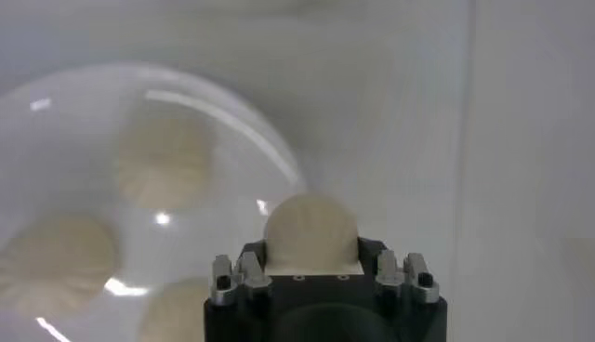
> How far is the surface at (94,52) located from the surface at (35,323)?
23.7 centimetres
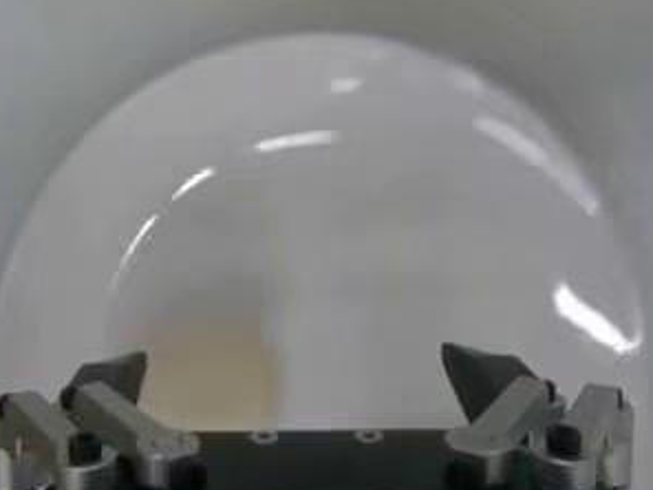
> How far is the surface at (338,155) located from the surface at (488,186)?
7.7 centimetres
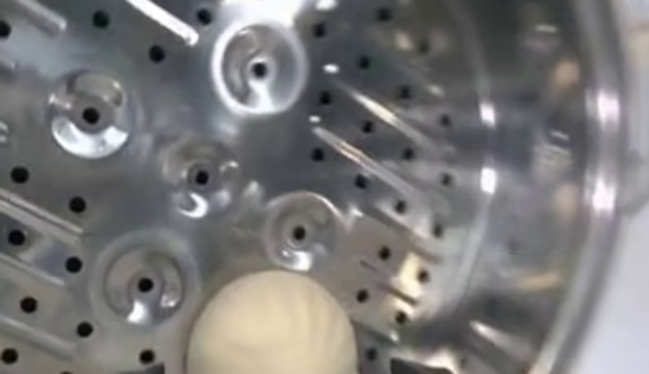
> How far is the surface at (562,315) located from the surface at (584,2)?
11.6 centimetres
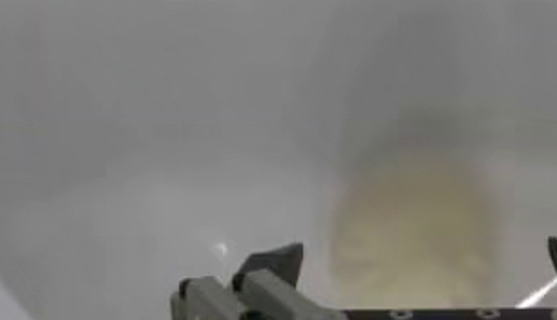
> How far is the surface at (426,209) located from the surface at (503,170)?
4.4 centimetres
